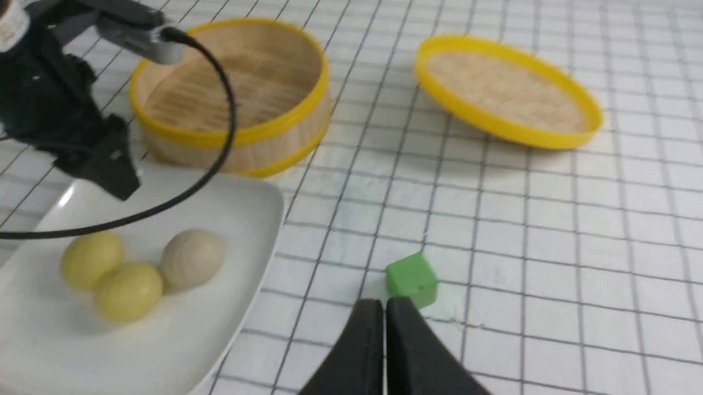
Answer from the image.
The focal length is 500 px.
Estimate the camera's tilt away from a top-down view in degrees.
42
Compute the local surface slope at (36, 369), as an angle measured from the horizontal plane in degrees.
6
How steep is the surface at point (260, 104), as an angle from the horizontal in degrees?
5
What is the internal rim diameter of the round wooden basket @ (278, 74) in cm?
20.5
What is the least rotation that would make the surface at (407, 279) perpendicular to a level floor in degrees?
88
